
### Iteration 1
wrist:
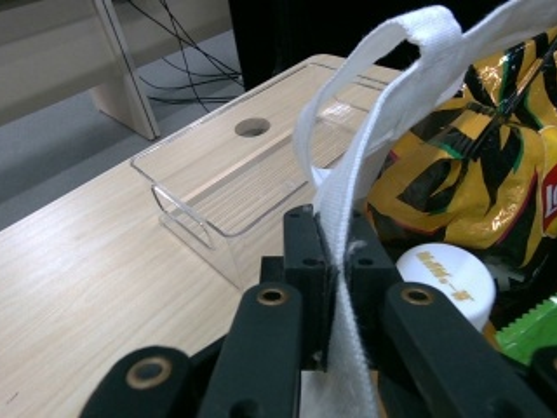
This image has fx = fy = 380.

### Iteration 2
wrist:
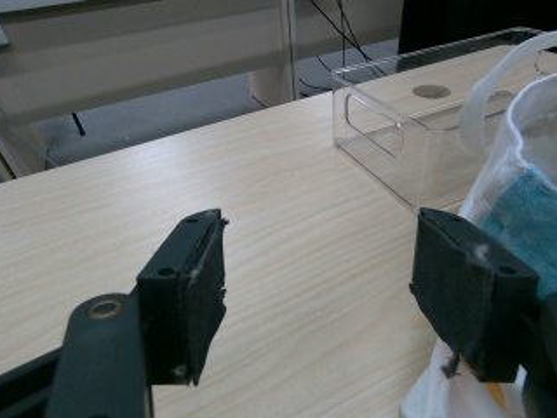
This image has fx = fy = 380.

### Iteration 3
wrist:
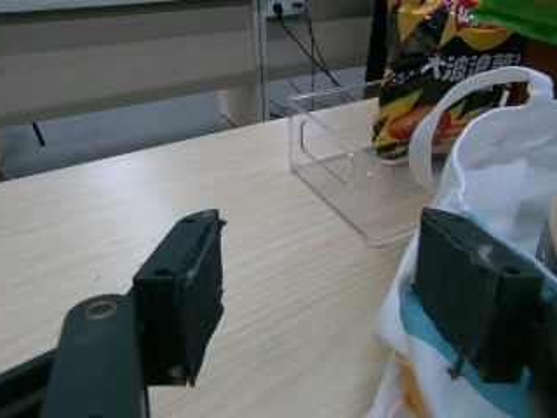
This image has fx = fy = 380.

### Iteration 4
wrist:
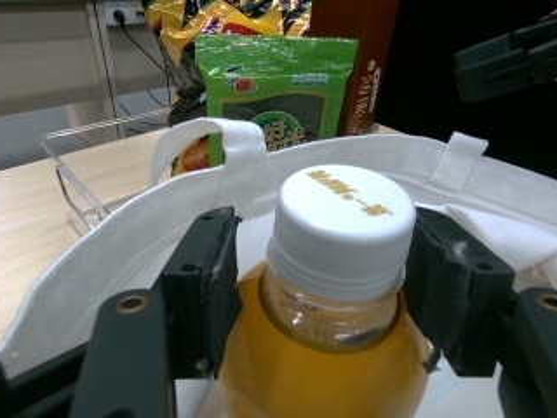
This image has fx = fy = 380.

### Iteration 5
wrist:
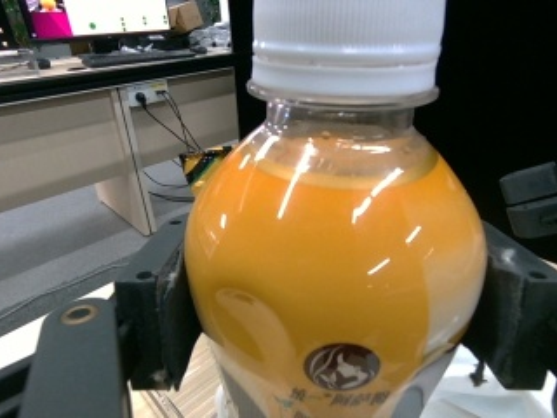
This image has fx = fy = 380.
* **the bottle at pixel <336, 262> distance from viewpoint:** 59 mm
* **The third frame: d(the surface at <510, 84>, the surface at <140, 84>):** 1370 mm
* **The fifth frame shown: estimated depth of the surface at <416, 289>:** 60 mm
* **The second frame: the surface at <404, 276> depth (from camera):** 263 mm
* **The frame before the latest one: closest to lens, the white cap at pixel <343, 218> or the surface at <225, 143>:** The white cap at pixel <343, 218>
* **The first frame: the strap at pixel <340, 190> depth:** 95 mm
